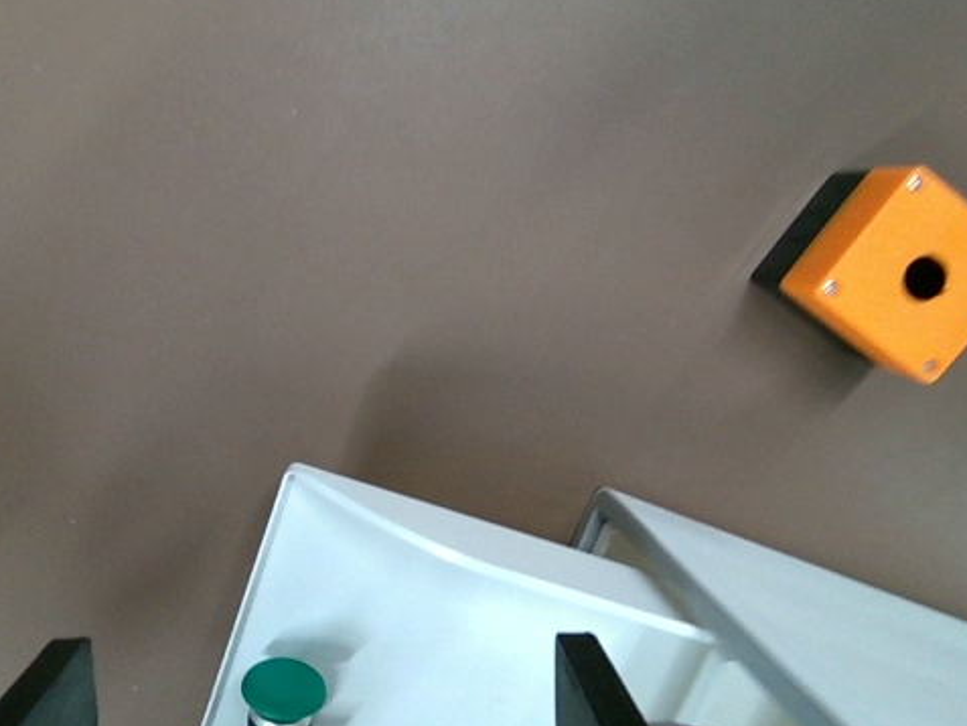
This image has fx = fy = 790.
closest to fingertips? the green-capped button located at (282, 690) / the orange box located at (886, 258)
Pretty sure it's the green-capped button.

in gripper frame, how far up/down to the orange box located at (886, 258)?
You'd move 85 mm up.

